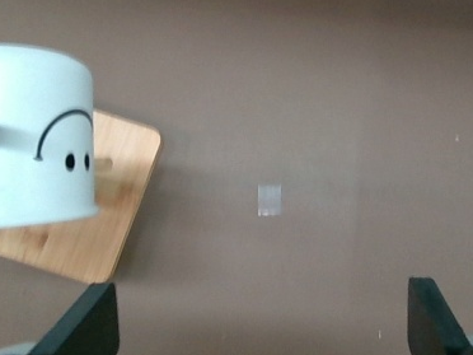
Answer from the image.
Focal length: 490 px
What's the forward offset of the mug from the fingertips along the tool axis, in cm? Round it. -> 7 centimetres
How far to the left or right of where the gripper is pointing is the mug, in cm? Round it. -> left by 12 centimetres
